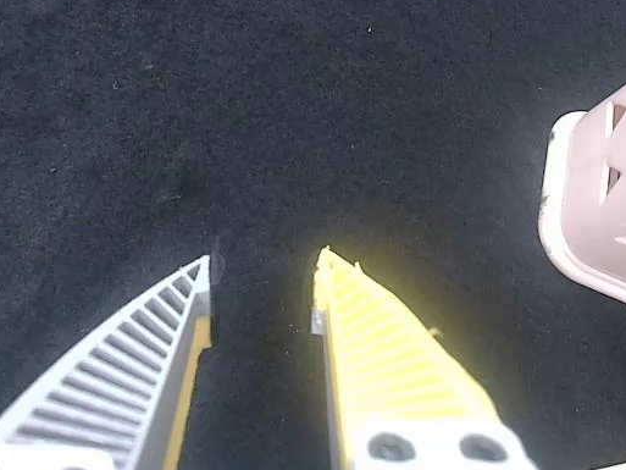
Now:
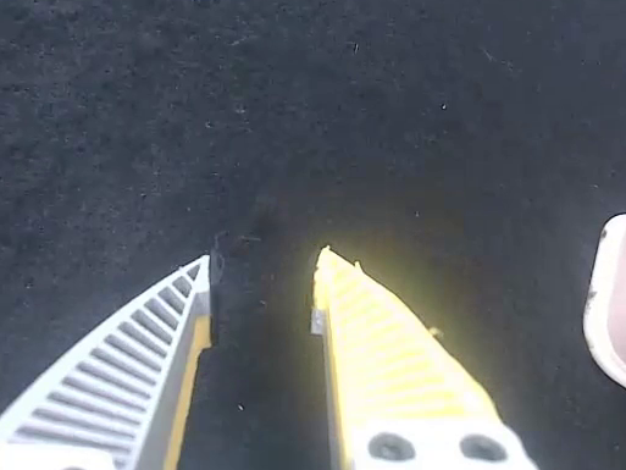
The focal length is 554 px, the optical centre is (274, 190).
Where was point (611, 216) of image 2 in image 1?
[559, 116]
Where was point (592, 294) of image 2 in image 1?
[544, 199]
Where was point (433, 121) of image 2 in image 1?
[360, 46]
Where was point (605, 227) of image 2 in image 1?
[553, 128]
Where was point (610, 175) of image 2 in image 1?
[554, 74]
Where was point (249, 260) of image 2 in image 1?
[178, 220]
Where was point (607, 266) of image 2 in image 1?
[556, 168]
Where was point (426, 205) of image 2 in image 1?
[361, 135]
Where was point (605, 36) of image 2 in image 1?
out of view
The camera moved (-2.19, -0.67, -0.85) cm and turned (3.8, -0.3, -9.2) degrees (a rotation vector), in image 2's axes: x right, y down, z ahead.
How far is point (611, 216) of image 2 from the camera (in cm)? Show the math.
Match in image 1: (559, 116)
Lens distortion: small
Without the rotation = (559, 116) rotated by (-3.8, 0.3, 9.2) degrees = (567, 199)
Shift in x = 567 − 611 = -44 px
Pixels from centre = 567 − 274 = 293 px
Depth = (focal length × move right − pixels from centre × move ahead) ÷ shift = (554 × (-2.19) − 293 × (-0.85)) ÷ (-44) = (-1213.26 − (-249.05)) ÷ (-44) = -964.21 ÷ (-44) = 21.9 cm
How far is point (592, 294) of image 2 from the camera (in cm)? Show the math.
Match in image 1: (544, 199)
Lens distortion: small
Without the rotation = (544, 199) rotated by (-3.8, 0.3, 9.2) degrees = (541, 279)
Shift in x = 541 − 592 = -51 px
Pixels from centre = 541 − 274 = 267 px
Depth = (focal length × move right − pixels from centre × move ahead) ÷ shift = (554 × (-2.19) − 267 × (-0.85)) ÷ (-51) = (-1213.26 − (-226.95)) ÷ (-51) = -986.31 ÷ (-51) = 19.3 cm
